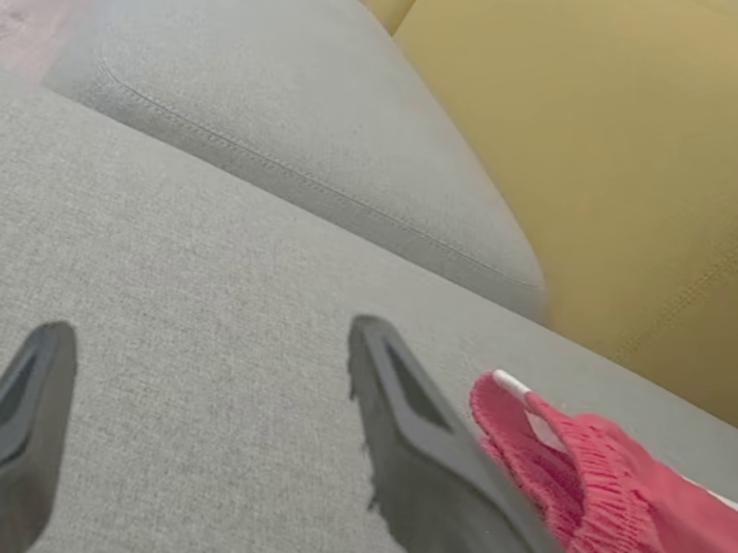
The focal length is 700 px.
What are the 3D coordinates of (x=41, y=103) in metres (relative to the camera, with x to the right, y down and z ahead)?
(-0.191, -0.104, 0.383)

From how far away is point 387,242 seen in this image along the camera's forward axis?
2.274 feet

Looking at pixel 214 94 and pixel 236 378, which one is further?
pixel 214 94

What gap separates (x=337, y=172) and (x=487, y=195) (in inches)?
9.98

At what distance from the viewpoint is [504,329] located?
494mm

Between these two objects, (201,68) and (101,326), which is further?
(201,68)

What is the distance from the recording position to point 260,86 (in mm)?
674

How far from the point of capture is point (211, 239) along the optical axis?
35.4cm

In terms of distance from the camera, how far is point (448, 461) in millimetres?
82

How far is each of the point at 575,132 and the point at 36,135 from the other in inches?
29.89

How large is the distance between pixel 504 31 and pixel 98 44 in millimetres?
786

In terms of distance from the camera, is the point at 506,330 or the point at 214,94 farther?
the point at 214,94

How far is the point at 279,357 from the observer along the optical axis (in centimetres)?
30.7

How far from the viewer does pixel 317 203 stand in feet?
2.15

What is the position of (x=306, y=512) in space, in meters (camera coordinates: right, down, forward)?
(-0.022, 0.084, 0.248)

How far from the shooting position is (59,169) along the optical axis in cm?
32.6

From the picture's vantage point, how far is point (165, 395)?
0.25m

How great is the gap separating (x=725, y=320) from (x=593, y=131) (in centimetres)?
29.0

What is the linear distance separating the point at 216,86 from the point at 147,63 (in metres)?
0.07

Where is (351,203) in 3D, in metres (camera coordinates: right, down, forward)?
(-0.018, -0.068, 0.663)

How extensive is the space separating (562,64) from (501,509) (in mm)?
1051

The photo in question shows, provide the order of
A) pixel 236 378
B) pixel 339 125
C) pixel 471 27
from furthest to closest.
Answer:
pixel 471 27
pixel 339 125
pixel 236 378

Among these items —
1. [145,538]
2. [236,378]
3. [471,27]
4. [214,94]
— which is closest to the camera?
[145,538]
